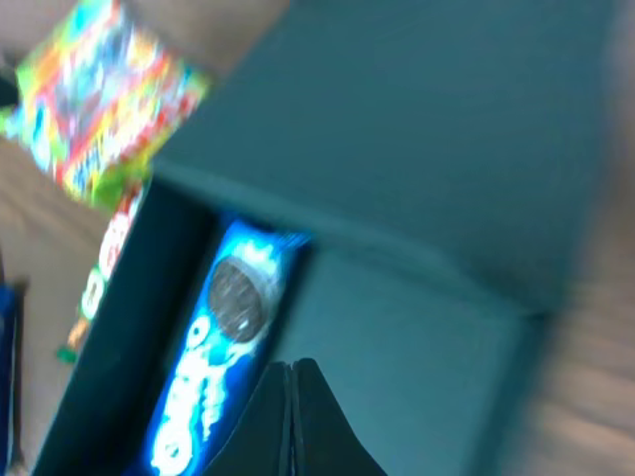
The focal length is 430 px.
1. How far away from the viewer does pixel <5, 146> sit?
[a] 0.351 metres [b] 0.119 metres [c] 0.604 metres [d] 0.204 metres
a
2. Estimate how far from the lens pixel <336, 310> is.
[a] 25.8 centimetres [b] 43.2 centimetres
a
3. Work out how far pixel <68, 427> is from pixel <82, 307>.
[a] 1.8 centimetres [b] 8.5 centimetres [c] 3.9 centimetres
b
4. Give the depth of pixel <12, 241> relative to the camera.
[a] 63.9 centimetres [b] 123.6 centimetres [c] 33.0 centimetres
c
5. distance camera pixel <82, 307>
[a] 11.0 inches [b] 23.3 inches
a
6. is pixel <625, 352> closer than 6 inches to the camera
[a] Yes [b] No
b
